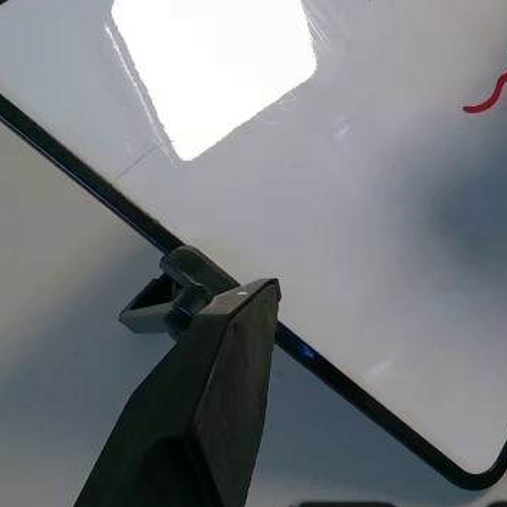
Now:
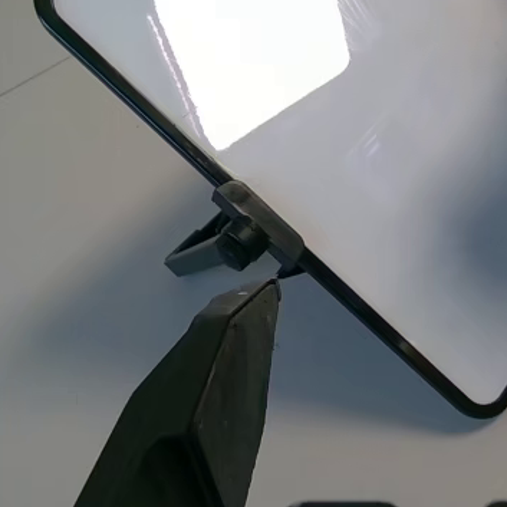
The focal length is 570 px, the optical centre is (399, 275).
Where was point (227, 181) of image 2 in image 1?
[176, 247]
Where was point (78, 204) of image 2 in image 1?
[30, 253]
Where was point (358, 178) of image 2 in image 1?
[326, 230]
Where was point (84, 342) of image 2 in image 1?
[40, 405]
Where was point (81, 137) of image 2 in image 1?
[32, 180]
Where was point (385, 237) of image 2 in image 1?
[360, 294]
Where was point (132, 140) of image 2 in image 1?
hidden
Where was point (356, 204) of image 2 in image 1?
[326, 259]
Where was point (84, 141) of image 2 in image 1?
[36, 184]
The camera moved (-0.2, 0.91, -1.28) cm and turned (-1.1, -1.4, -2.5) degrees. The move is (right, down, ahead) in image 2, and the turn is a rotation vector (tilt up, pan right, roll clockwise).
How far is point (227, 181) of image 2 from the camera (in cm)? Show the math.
Same point in image 1: (176, 247)
Lens distortion: small
Corrected for the turn = (176, 247) rotated by (1.1, 1.4, 2.5) degrees = (193, 227)
Parallax in y = 227 − 181 = 46 px
Pixels from centre = 227 − 275 = -48 px
Depth = (focal length × move down − pixels from centre × move ahead) / parallax = (570 × 0.91 − (-48) × (-1.28)) / 46 = (518.7 − 61.44) / 46 = 457.26 / 46 = 9.9 cm
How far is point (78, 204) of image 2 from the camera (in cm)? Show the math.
Same point in image 1: (30, 253)
Lens distortion: small
Corrected for the turn = (30, 253) rotated by (1.1, 1.4, 2.5) degrees = (51, 227)
Parallax in x = 51 − 78 = -27 px
Pixels from centre = 51 − 399 = -348 px
Depth = (focal length × move right − pixels from centre × move ahead) / parallax = (570 × (-0.2) − (-348) × (-1.28)) / (-27) = (-114 − 445.44) / (-27) = -559.44 / (-27) = 20.7 cm
